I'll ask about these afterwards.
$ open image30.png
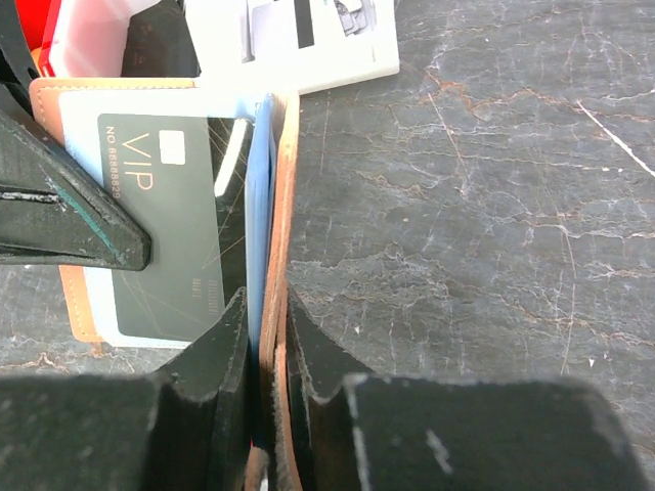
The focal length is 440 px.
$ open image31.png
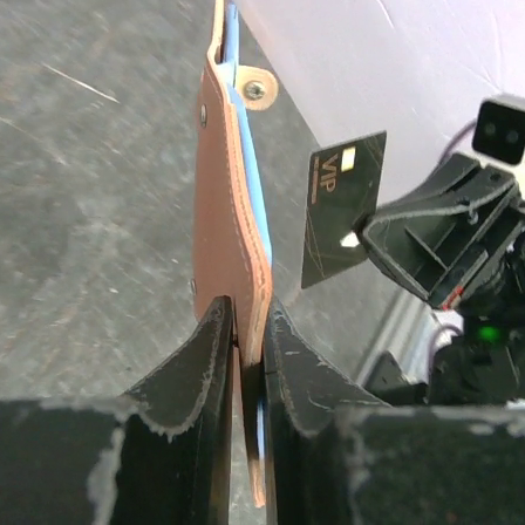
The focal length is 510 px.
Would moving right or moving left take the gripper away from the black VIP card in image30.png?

Right.

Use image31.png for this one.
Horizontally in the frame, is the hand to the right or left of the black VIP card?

Left.

